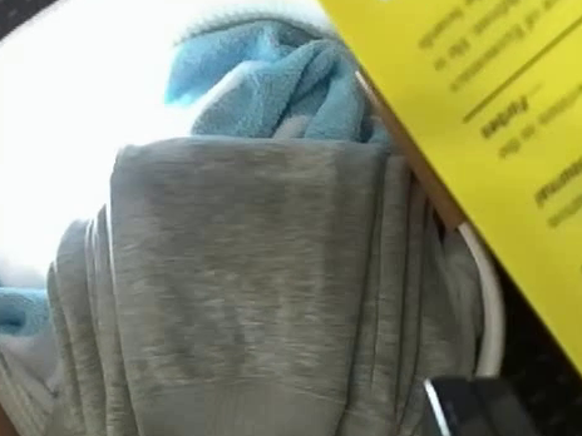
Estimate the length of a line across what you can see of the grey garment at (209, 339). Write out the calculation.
Real size ≈ 27.1 cm
Edge pixels: (60, 338), (475, 341)
Apparent size = √((475 - 60)² + (341 - 338)²) = 415 px
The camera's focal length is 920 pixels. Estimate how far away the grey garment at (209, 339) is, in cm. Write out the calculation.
Distance from the camera = focal length · real size / apparent size = 920 · 27.1 / 415 = 60.1 cm
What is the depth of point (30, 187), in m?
0.664
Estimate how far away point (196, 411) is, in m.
0.574
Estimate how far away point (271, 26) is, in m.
0.670
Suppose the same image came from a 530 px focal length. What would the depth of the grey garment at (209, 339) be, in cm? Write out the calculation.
Distance from the camera = focal length · real size / apparent size = 530 · 27.1 / 415 = 34.6 cm
